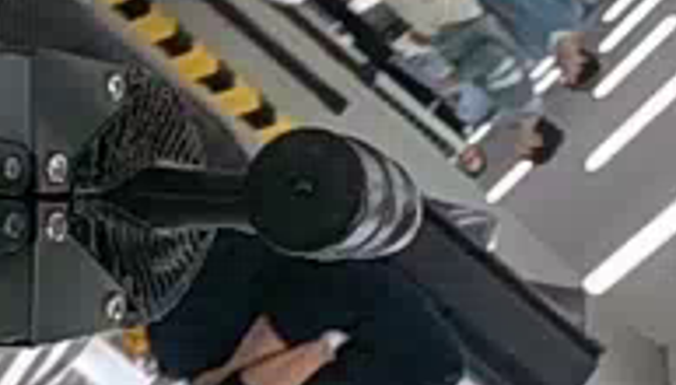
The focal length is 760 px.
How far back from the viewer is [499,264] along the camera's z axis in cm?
196.9

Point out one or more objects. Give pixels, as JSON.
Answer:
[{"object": "hammer", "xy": [316, 194]}]

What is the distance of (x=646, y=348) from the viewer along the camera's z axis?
10.730 feet

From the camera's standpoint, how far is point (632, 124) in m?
6.574

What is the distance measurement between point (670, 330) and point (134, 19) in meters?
2.725

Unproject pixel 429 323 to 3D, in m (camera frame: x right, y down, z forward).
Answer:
(0.160, 0.227, 1.305)

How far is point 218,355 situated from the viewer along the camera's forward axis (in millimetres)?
1314

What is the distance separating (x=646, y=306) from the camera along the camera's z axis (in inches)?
152.51

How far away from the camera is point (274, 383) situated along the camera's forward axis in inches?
49.45

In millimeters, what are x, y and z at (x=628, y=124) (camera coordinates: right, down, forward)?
(2672, -632, 6698)

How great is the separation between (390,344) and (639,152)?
5.207 m

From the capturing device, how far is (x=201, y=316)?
132.1 cm

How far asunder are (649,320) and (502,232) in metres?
1.256

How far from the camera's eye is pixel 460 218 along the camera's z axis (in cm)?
214.3
